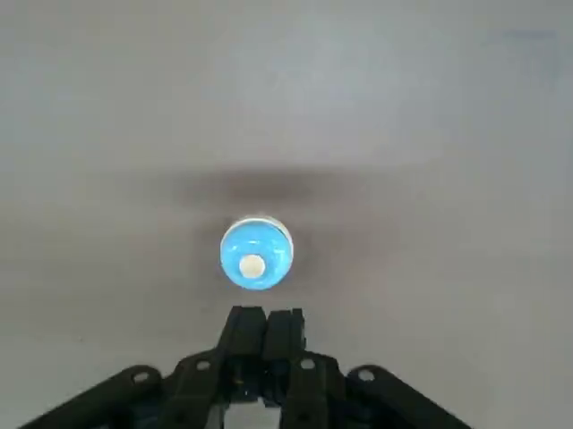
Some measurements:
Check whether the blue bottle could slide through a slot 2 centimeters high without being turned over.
no
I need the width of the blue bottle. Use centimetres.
6.1
